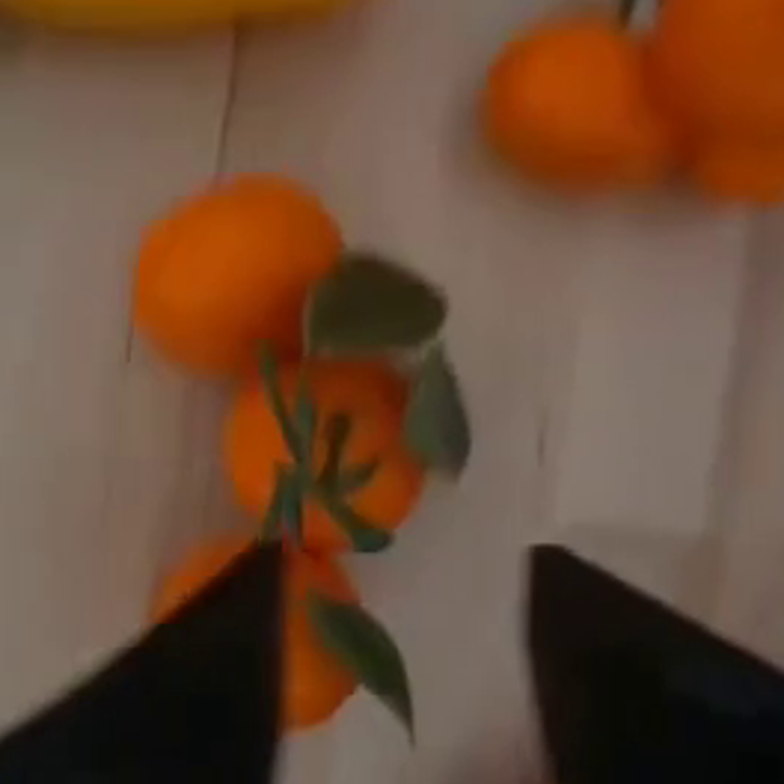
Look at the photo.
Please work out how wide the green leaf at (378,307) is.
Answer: The estimated width of the green leaf at (378,307) is 25 mm.
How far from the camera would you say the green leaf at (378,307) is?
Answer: The distance between the camera and the green leaf at (378,307) comes out to 174 mm.
